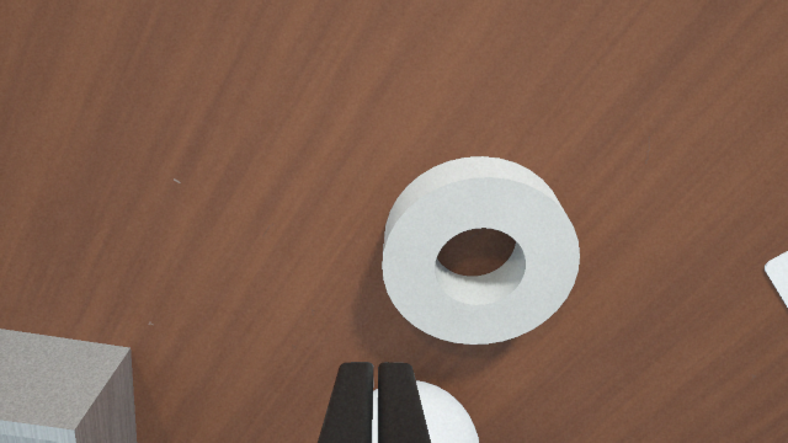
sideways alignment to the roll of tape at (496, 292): 4.4cm to the right
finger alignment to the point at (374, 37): 0.0cm to the left, then 5.8cm up
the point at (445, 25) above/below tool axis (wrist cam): 6.2cm up
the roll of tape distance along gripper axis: 7.8cm
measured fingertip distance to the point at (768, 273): 17.7cm
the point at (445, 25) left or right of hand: right
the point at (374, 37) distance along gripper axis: 9.3cm
